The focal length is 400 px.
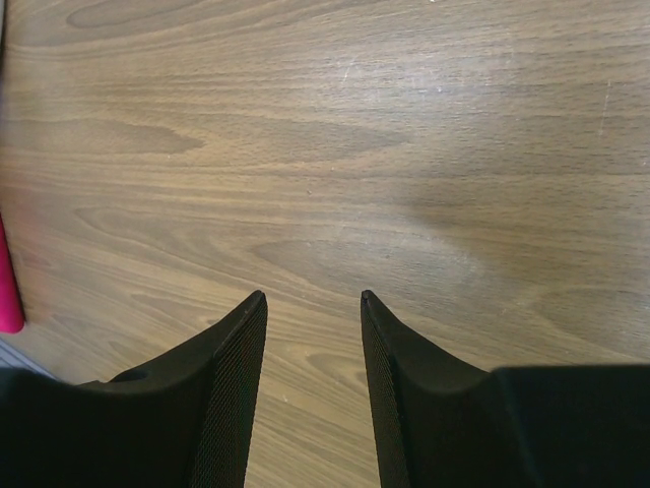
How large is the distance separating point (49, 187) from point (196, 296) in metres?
0.205

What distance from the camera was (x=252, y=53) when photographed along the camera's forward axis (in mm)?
206

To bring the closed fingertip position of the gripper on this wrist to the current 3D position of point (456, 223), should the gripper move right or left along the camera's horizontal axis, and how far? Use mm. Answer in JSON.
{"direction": "right", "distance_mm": 63}

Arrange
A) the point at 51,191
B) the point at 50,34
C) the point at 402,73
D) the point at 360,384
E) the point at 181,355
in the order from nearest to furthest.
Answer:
the point at 181,355 < the point at 402,73 < the point at 360,384 < the point at 50,34 < the point at 51,191

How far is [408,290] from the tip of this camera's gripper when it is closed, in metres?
0.067

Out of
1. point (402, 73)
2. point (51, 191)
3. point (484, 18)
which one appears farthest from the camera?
point (51, 191)

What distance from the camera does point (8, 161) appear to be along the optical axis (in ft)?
1.328

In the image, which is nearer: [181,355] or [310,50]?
[181,355]

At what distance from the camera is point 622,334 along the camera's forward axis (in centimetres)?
15.3

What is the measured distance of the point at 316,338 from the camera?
0.241m

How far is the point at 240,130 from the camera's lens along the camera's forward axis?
0.226m

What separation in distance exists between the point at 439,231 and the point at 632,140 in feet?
0.250

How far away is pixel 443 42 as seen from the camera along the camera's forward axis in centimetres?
15.6

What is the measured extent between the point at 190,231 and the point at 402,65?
0.591ft

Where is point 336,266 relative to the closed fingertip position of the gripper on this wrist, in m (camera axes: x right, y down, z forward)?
(0.011, -0.008, 0.068)

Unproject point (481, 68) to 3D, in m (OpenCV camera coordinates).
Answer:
(0.059, -0.068, 0.152)

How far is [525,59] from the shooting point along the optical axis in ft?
0.471

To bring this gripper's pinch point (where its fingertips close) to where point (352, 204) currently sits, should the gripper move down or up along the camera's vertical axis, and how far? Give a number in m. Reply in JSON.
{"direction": "up", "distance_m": 0.040}

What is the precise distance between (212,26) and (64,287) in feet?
1.122

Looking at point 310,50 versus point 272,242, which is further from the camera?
point 272,242

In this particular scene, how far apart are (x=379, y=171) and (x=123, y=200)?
0.222m

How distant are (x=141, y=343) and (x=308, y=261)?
0.225m

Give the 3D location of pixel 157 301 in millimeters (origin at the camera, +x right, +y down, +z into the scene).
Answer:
(-140, 45, 327)

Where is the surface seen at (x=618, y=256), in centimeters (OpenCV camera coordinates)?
(10.8, 0.4, 14.6)

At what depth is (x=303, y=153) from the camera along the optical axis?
0.207 metres

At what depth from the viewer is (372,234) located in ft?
0.654

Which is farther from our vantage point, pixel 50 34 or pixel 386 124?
pixel 50 34
